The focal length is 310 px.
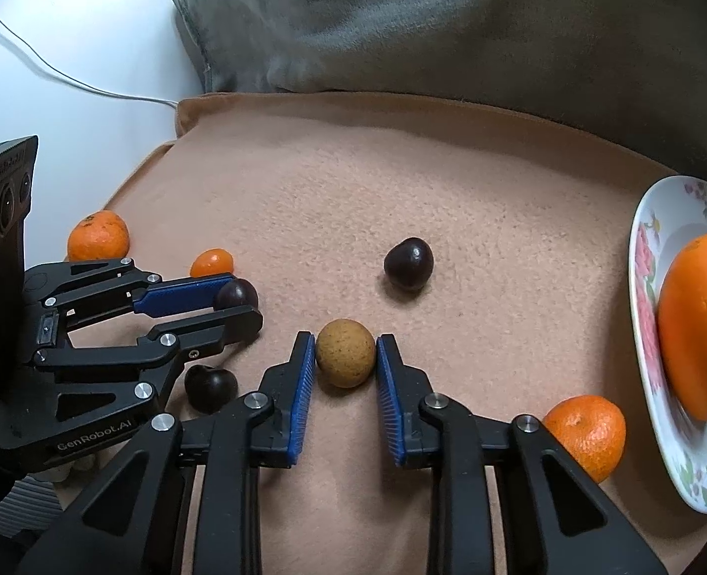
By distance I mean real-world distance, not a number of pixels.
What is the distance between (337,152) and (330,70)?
76 mm

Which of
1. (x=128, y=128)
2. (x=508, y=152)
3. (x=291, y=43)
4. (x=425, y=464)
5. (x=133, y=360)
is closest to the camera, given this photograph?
(x=425, y=464)

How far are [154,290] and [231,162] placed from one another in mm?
165

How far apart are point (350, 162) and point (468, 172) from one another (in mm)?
80

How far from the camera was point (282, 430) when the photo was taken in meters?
0.073

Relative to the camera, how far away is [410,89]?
187 mm

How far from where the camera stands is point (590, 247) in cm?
12.2

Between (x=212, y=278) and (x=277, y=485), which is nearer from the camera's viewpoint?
(x=277, y=485)

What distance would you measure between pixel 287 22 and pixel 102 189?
30.5 cm

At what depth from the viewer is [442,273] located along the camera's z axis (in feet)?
0.464

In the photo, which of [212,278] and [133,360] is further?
[212,278]

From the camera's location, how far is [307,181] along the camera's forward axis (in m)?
0.202

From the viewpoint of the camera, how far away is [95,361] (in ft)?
0.272

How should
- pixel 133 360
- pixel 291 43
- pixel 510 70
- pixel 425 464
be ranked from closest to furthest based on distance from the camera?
pixel 425 464 → pixel 133 360 → pixel 510 70 → pixel 291 43

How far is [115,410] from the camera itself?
0.072 m

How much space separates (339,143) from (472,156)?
0.098m

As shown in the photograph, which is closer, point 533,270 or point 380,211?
point 533,270

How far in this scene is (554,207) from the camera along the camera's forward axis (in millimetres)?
138

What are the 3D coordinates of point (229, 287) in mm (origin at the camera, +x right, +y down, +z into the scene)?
(-64, 1, 149)

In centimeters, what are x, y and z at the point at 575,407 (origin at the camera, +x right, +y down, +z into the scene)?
(7.5, 4.2, 7.7)

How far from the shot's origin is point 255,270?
175 mm

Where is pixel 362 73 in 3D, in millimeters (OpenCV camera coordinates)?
(8, -161, 191)

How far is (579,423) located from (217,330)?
0.148 meters
